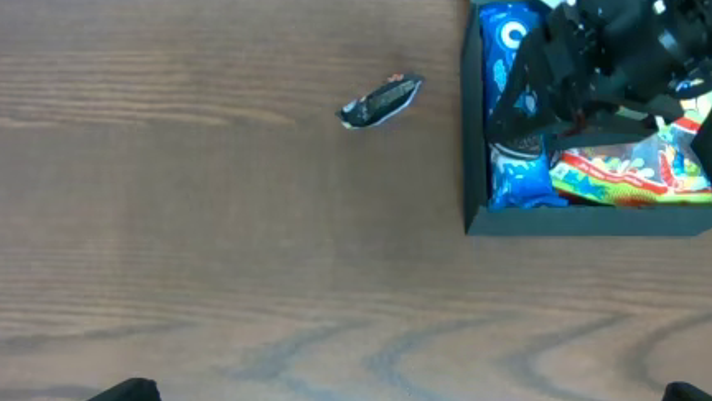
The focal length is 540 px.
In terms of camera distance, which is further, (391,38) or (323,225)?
(391,38)

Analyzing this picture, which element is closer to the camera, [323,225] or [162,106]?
[323,225]

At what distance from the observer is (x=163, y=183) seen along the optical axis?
49.0cm

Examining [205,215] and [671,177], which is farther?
[205,215]

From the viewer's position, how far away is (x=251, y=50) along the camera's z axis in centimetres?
53.1

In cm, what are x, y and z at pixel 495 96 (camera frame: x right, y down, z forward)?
(10.6, -7.8, 40.0)

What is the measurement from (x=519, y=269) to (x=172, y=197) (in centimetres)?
30.8

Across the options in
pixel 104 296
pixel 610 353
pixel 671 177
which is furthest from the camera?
pixel 104 296

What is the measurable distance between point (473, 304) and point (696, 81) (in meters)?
0.23

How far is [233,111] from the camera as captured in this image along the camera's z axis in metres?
0.51

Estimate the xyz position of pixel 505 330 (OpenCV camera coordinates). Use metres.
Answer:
(0.123, 0.107, 0.428)

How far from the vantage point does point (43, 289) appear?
0.47m

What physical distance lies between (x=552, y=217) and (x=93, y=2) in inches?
19.15

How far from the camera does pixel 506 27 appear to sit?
0.42 m

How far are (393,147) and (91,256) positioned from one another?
0.28 m

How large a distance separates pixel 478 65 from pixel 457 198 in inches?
4.52

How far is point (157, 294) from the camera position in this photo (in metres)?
0.46

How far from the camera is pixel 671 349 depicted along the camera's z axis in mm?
414

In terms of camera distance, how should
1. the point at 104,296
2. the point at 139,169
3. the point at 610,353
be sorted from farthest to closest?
1. the point at 139,169
2. the point at 104,296
3. the point at 610,353

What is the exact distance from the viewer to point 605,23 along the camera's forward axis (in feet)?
1.03

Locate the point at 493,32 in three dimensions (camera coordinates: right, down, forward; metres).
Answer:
(0.109, -0.133, 0.420)

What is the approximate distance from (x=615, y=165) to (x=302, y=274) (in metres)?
0.26

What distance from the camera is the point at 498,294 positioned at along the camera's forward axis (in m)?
0.44
